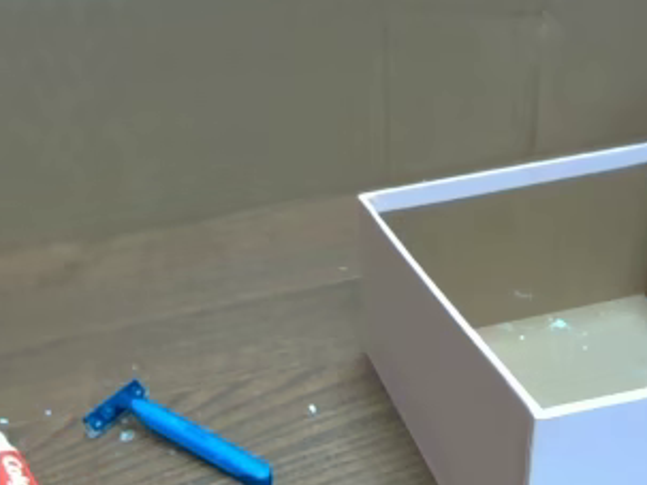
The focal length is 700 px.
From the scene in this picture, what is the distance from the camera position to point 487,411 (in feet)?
0.78

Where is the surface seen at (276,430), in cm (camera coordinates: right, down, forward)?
(-2.5, 10.0, 36.2)

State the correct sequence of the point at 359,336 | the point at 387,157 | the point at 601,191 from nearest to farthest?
the point at 601,191 → the point at 359,336 → the point at 387,157

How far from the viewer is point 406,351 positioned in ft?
1.08

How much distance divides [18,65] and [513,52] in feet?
1.38

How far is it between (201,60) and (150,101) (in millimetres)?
53

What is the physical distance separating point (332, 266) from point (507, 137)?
25.4 centimetres

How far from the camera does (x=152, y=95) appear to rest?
22.27 inches

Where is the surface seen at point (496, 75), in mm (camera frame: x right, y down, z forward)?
(154, -149, 643)

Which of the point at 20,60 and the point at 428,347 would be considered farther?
the point at 20,60

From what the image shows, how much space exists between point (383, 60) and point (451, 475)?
0.40 m

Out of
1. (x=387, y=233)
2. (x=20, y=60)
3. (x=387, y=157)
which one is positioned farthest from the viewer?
(x=387, y=157)

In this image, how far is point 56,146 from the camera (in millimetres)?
561

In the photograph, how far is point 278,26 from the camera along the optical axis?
0.57m

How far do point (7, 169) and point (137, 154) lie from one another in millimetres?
107

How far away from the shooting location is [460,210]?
0.39 metres

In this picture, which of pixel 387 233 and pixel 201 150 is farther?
pixel 201 150

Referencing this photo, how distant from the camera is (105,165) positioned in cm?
57.9

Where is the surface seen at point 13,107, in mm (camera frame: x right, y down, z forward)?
(-246, -107, 540)

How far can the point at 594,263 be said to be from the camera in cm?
43.2

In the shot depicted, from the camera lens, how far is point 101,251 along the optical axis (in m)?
0.57

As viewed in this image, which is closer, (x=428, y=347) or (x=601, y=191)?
(x=428, y=347)

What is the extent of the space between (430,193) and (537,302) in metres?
0.11
